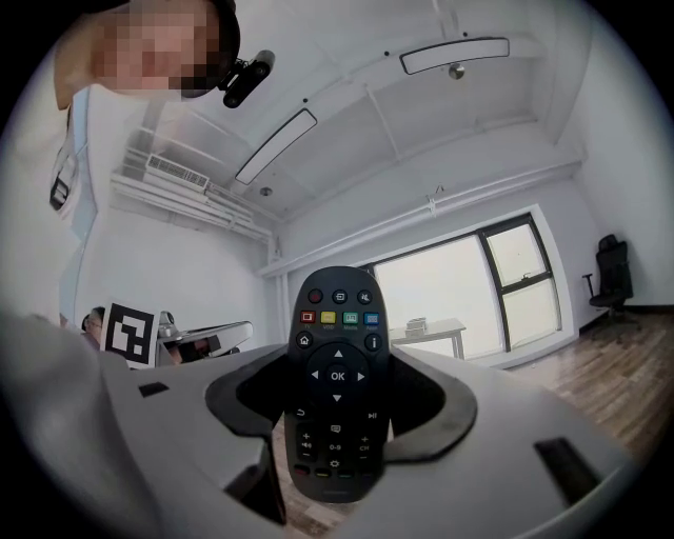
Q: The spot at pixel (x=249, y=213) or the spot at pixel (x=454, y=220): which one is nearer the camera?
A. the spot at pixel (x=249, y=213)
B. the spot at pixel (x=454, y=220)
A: B
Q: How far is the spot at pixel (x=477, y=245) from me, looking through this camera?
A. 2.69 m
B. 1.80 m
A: B
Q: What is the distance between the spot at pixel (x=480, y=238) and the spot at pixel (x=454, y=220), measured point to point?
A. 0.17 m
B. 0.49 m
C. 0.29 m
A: B
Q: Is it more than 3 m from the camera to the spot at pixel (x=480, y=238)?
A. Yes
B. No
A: B
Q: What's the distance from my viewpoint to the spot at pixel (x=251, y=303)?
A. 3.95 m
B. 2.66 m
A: B
